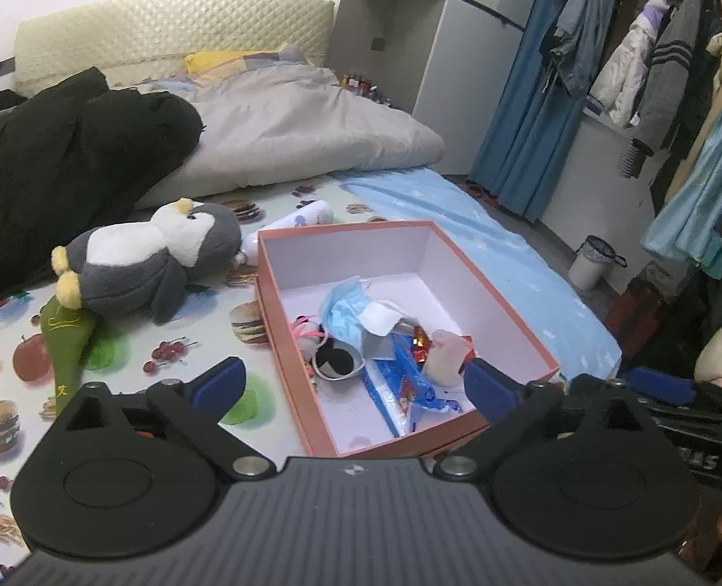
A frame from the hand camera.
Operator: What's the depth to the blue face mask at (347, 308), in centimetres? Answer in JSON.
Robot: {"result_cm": 48.8}
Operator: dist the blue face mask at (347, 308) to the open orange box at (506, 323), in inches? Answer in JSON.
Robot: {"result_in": 9.0}
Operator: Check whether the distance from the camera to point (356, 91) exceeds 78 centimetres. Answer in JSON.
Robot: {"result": true}
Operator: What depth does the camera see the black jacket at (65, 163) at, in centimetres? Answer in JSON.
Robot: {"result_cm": 43.2}
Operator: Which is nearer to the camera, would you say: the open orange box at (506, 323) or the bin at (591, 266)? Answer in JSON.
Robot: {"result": "open orange box"}
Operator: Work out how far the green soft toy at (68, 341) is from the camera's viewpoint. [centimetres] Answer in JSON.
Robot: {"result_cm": 34.6}
